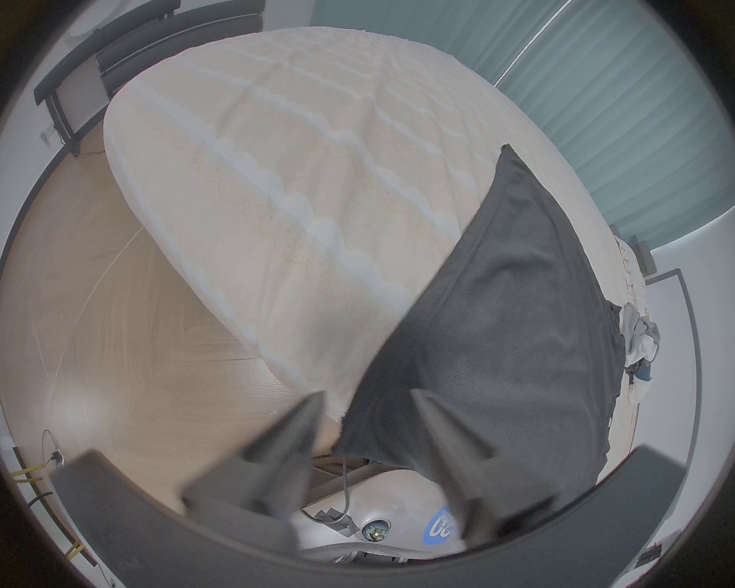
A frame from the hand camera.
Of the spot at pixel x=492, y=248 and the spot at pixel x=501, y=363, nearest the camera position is the spot at pixel x=501, y=363.
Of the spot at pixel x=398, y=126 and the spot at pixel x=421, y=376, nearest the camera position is the spot at pixel x=421, y=376.
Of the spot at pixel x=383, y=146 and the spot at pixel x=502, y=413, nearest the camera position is the spot at pixel x=502, y=413.
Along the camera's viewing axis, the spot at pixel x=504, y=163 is 8.3 in out.
